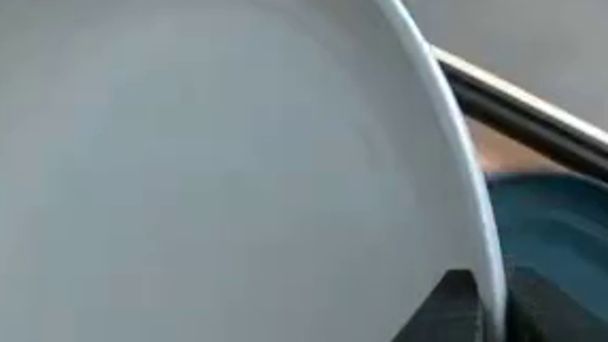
Looking at the spot at (400, 277) and the spot at (598, 253), the one further back is the spot at (598, 253).
Looking at the spot at (232, 179) and the spot at (77, 260), the one further back is the spot at (77, 260).
Looking at the spot at (330, 11) and the spot at (1, 128), the one further back is the spot at (1, 128).
